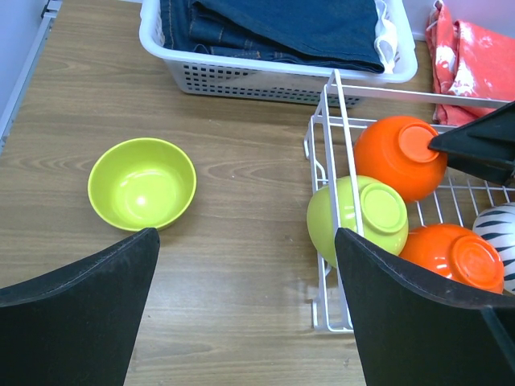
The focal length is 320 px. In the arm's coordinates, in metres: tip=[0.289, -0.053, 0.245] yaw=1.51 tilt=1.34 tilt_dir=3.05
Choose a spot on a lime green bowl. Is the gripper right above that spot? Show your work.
Lime green bowl: pixel (142, 184)
Where the gripper would land: (223, 303)
Offset right in the picture ≈ -0.106 m
Offset up in the picture ≈ 0.134 m
Picture right, in the arm's axes = (cos(yaw), sin(yaw)) = (cos(1.51), sin(1.51)) = (0.061, 0.998)
Picture up, in the arm's axes = (-sin(yaw), cos(yaw)) = (-0.998, 0.061)
Move = offset right × picture right + offset up × picture up = -0.106 × (0.061, 0.998) + 0.134 × (-0.998, 0.061) = (-0.140, -0.098) m
Target = tip + move = (0.289, -0.053) + (-0.140, -0.098) = (0.149, -0.151) m
Length of the move = √((-0.140)² + (-0.098)²) = 0.171 m
Lined up (within 0.02 m)? 0.171 ≥ 0.02, so no
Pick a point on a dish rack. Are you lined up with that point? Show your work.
Dish rack: pixel (469, 195)
Where the gripper would land: (223, 303)
Offset right in the picture ≈ 0.352 m
Offset up in the picture ≈ 0.158 m
Picture right, in the arm's axes = (cos(yaw), sin(yaw)) = (cos(1.51), sin(1.51)) = (0.061, 0.998)
Picture up, in the arm's axes = (-sin(yaw), cos(yaw)) = (-0.998, 0.061)
Move = offset right × picture right + offset up × picture up = 0.352 × (0.061, 0.998) + 0.158 × (-0.998, 0.061) = (-0.136, 0.361) m
Target = tip + move = (0.289, -0.053) + (-0.136, 0.361) = (0.153, 0.308) m
Length of the move = √((-0.136)² + 0.361²) = 0.386 m
Lined up (within 0.02 m)? 0.386 ≥ 0.02, so no
